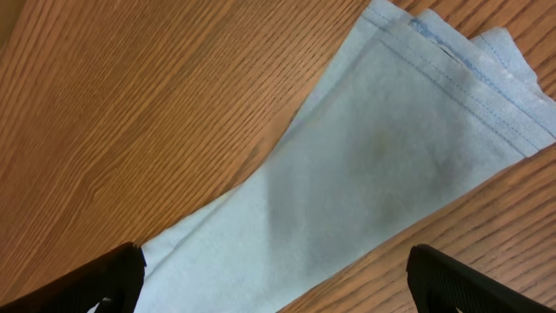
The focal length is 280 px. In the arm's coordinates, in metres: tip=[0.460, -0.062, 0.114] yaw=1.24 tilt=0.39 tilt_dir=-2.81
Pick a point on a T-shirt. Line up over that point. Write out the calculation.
T-shirt: pixel (373, 165)
Where the gripper would land: (315, 182)
Gap right in the image ≈ 0.042 m
Gap up in the image ≈ 0.014 m
Image right, in the arm's axes = (cos(yaw), sin(yaw)) = (cos(1.24), sin(1.24)) = (0.325, 0.946)
Image up, in the arm's axes = (-sin(yaw), cos(yaw)) = (-0.946, 0.325)
Move = gap right · image right + gap up · image up = 0.042 · (0.325, 0.946) + 0.014 · (-0.946, 0.325) = (0.000, 0.044) m
Target = tip + move = (0.460, -0.062) + (0.000, 0.044) = (0.460, -0.018) m
Distance to move = √(0.000² + 0.044²) = 0.044 m
Already lined up (within 0.02 m)? 0.044 ≥ 0.02, so no
